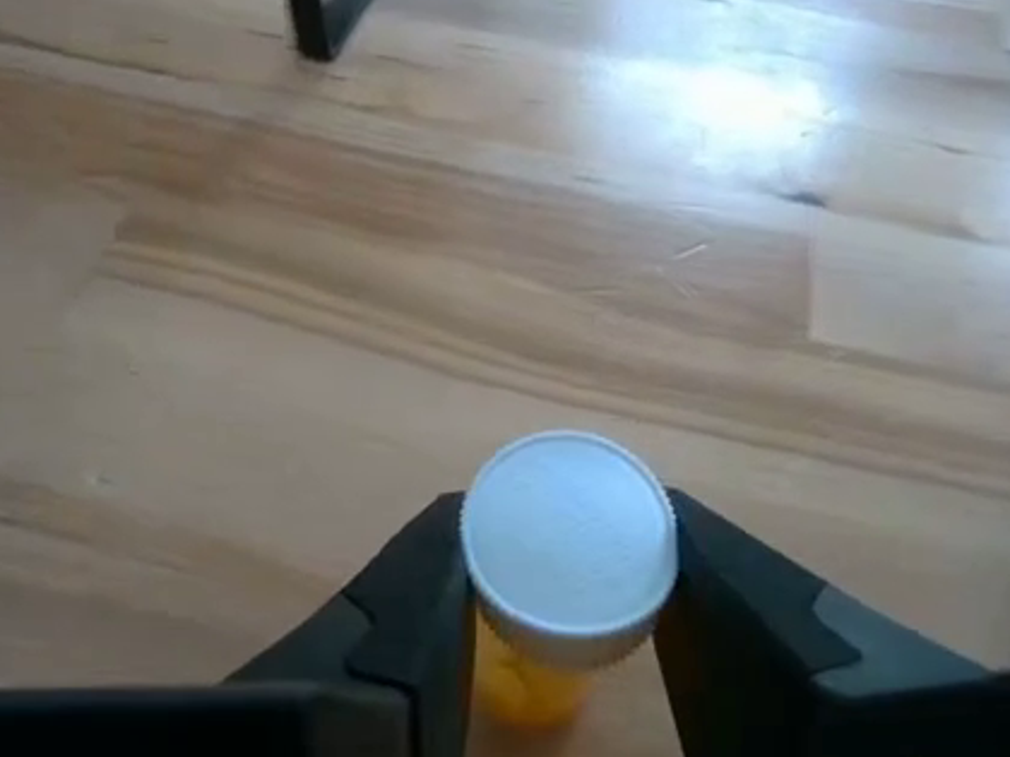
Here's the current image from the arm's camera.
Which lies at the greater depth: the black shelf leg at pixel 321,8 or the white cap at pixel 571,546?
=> The black shelf leg.
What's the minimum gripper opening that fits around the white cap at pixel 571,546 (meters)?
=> 0.025 m.
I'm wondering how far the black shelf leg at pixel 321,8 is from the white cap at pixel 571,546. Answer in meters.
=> 0.189 m.
